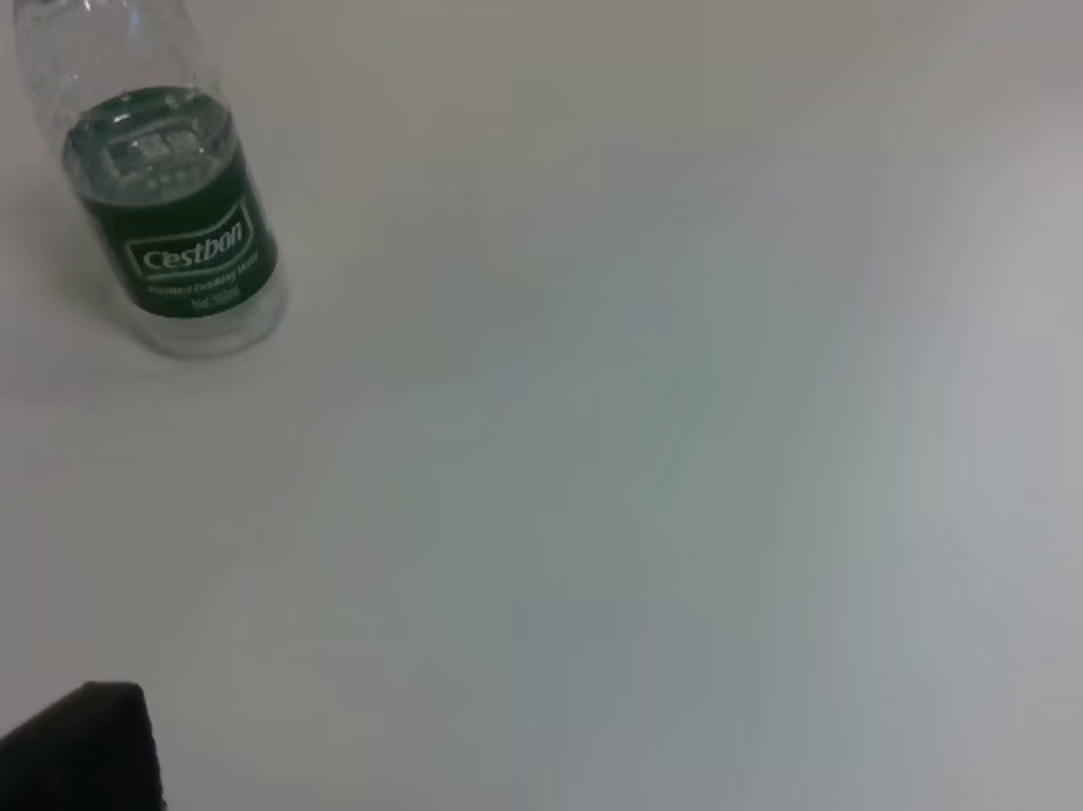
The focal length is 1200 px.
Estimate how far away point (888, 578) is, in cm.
37.6
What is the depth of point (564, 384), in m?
0.42
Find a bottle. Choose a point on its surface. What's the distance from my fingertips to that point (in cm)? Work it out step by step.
Where the fingertips would meet: at (682, 795), depth ≈ 12.0 cm
Bottle: at (116, 70), depth ≈ 33.0 cm
Forward = object depth − fingertip depth = 33.0 − 12.0 = 21.0 cm
Right of the fingertips ≈ -14.5 cm
Down from the fingertips ≈ -14.4 cm
Distance = √(forward² + right² + down²) = √(21.0² + (-14.5)² + (-14.4)²) = 29.3 cm
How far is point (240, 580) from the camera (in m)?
0.37
